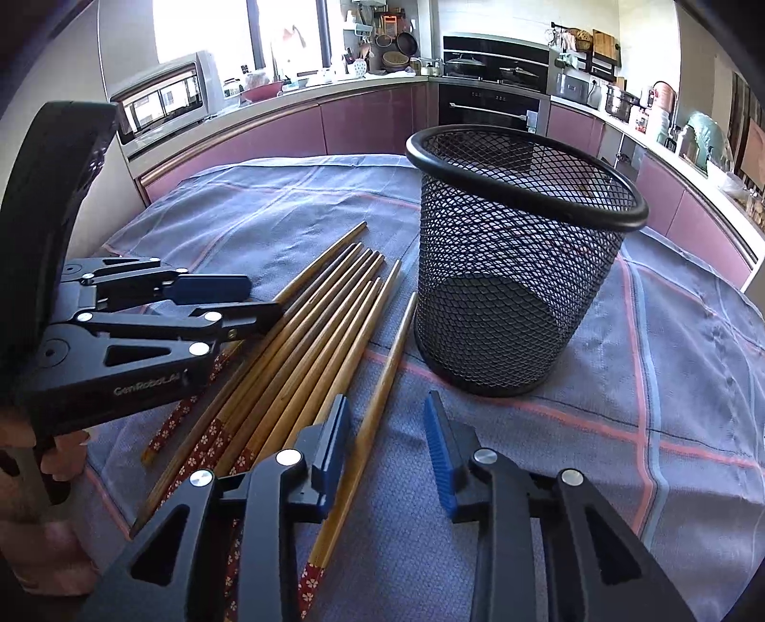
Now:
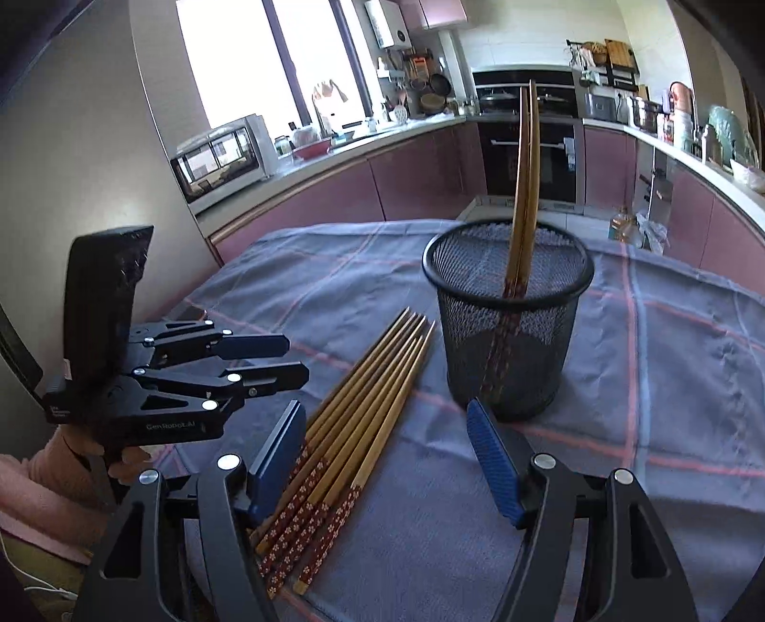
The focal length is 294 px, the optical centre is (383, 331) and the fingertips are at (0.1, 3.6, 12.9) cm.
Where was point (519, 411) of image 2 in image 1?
[518, 384]
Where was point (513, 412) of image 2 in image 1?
[510, 385]
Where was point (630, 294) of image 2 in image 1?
[621, 256]
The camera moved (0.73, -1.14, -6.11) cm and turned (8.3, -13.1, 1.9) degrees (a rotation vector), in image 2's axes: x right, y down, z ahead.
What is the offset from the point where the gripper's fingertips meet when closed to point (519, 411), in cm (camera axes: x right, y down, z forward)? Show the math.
In image 1: (518, 384)
Lens distortion: significant, but it mostly cancels in the depth
With the camera's turn undone = (518, 384) rotated by (-8.3, 13.1, -1.9) degrees = (622, 435)
Parallax in x = 622 - 519 = 103 px
Pixels from centre = 622 - 383 = 239 px
Depth = (focal length × move right - pixels from centre × move ahead) / parallax = (294 × 0.73 - 239 × (-6.11)) / 103 = (214.62 - (-1460.29)) / 103 = 1674.91 / 103 = 16.3 cm
Right of the camera ≈ 8.4 cm
Down from the camera ≈ 5.0 cm
From the fingertips = (right, down, depth) - fingertips = (8.4, 5.0, 16.3) - (0.1, 3.6, 12.9) = (8.3, 1.4, 3.4) cm
Between the fingers? no
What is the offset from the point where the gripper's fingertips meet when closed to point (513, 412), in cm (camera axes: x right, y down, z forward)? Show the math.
In image 1: (510, 385)
Lens distortion: significant, but it mostly cancels in the depth
With the camera's turn undone = (510, 385) rotated by (-8.3, 13.1, -1.9) degrees = (611, 436)
Parallax in x = 611 - 513 = 98 px
Pixels from centre = 611 - 383 = 228 px
Depth = (focal length × move right - pixels from centre × move ahead) / parallax = (294 × 0.73 - 228 × (-6.11)) / 98 = (214.62 - (-1393.08)) / 98 = 1607.7 / 98 = 16.4 cm
Right of the camera ≈ 7.9 cm
Down from the camera ≈ 5.0 cm
From the fingertips = (right, down, depth) - fingertips = (7.9, 5.0, 16.4) - (0.1, 3.6, 12.9) = (7.8, 1.4, 3.5) cm
Between the fingers? no
